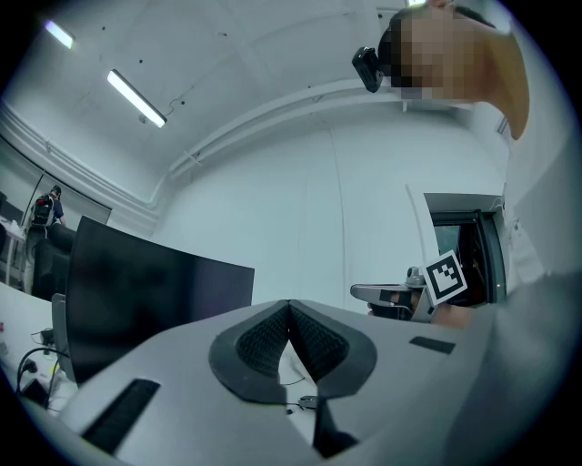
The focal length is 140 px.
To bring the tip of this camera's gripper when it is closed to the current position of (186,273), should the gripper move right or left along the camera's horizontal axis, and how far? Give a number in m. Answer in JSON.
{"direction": "left", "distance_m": 0.292}

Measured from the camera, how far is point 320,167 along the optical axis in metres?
1.16

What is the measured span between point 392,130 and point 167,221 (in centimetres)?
370.2

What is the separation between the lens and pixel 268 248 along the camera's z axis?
3.580 ft

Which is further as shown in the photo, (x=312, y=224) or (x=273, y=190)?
(x=273, y=190)

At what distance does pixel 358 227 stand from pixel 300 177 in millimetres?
687

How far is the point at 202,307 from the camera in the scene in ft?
1.14

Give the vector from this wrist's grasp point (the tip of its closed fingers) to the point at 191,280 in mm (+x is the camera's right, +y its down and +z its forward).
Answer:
(-287, 82, 220)

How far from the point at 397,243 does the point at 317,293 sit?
59.7cm

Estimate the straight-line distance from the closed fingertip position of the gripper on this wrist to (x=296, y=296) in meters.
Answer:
0.85

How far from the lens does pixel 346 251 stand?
0.84m

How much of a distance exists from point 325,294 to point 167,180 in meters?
3.37

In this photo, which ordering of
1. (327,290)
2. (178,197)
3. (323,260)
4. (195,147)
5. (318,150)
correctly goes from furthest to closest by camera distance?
(178,197)
(195,147)
(318,150)
(323,260)
(327,290)

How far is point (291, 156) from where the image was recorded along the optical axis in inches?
54.02

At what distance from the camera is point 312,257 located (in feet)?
3.03

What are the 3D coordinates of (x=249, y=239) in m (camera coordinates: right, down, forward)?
(-0.357, 0.059, 1.198)

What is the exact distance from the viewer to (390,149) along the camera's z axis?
3.098 feet

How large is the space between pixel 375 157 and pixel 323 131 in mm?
713

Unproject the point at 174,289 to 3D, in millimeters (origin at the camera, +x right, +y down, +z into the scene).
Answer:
(-299, 147, 279)

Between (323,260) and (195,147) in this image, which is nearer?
(323,260)

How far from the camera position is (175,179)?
7.640 feet

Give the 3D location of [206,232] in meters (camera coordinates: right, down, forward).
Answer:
(-0.989, -0.009, 1.499)

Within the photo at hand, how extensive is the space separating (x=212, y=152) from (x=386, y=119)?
2333 millimetres

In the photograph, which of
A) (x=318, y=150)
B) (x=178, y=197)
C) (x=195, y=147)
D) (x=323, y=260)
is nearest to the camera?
(x=323, y=260)

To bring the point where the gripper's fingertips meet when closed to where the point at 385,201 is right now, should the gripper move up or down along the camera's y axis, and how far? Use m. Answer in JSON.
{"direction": "up", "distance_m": 0.276}

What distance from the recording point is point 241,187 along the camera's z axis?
1518 mm

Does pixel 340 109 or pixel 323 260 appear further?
pixel 340 109
